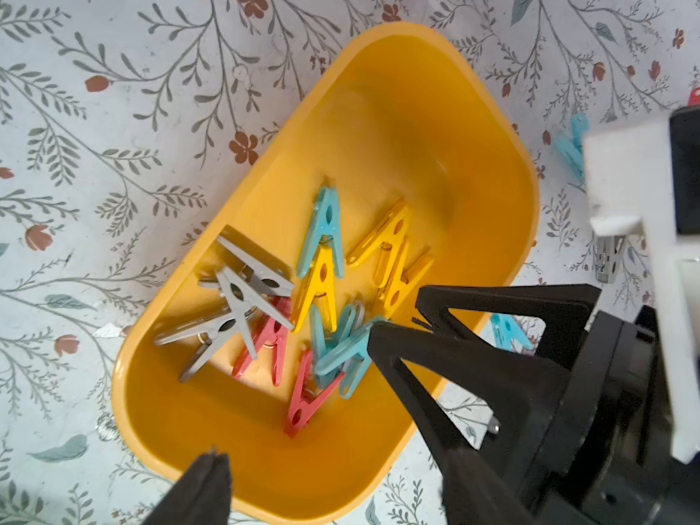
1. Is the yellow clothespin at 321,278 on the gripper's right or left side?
left
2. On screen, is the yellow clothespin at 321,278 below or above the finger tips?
above
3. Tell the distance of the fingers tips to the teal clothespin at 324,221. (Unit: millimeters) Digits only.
165
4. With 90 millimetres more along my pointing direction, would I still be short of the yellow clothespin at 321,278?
yes
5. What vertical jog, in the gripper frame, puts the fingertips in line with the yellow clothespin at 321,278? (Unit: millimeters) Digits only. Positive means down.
44
